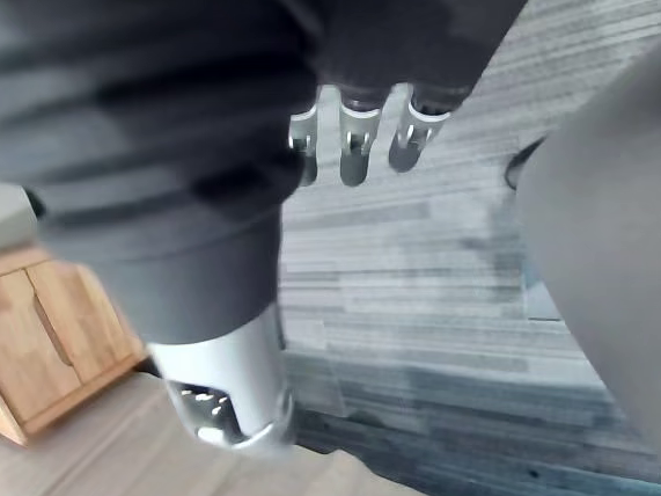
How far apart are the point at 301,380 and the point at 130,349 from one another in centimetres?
55.0

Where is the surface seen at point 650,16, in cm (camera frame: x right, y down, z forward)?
(39.0, -28.2, 43.8)

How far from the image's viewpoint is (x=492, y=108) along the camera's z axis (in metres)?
0.540

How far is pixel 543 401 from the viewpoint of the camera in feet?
2.124

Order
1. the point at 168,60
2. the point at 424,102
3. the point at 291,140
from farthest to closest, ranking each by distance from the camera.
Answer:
the point at 291,140 > the point at 424,102 > the point at 168,60

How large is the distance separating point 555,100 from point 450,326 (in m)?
0.407

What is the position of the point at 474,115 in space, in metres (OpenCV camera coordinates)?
(0.220, -0.204, 0.554)

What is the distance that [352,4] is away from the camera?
67mm

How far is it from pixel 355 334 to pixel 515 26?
0.616 meters

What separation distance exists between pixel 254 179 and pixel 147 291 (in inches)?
1.05

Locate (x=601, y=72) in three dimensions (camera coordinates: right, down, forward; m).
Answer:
(0.354, -0.229, 0.476)

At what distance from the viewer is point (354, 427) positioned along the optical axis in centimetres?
88.7

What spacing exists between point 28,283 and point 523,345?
1111 millimetres

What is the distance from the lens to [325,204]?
725 mm

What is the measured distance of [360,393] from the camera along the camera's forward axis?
33.25 inches

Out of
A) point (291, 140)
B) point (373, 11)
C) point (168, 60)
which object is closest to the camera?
point (168, 60)

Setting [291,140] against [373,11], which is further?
[291,140]

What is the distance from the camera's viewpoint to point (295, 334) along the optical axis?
0.881 meters

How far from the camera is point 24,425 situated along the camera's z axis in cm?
79.4

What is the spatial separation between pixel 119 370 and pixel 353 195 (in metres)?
0.879

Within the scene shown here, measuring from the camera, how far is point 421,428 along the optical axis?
0.795m

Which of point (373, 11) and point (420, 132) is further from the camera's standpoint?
point (420, 132)

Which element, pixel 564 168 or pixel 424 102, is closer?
pixel 424 102
